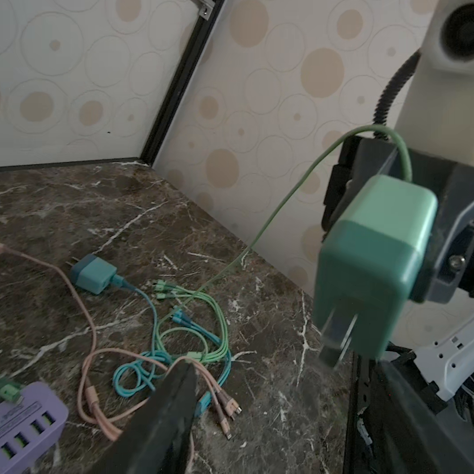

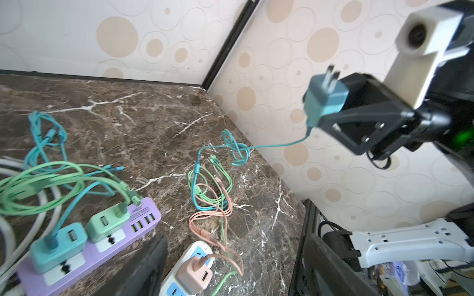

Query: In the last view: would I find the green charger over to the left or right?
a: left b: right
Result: a
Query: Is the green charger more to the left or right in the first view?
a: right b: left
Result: a
